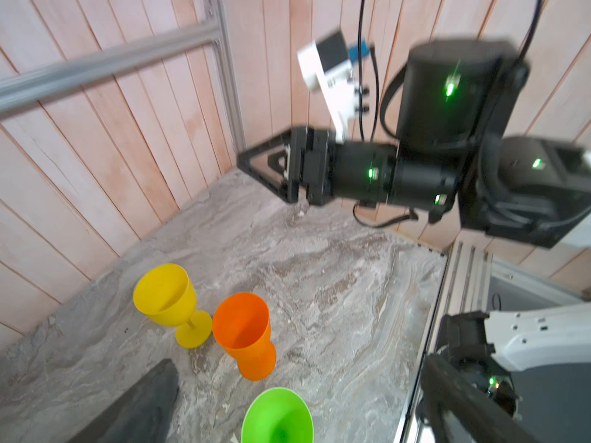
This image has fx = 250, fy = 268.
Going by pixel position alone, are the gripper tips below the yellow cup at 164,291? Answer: yep
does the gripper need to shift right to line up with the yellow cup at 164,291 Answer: nope
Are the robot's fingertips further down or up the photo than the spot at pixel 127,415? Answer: up
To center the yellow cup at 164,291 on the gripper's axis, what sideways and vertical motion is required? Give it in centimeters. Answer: 23.9 left and 20.6 down
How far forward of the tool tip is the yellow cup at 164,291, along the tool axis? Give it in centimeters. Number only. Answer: 28.2
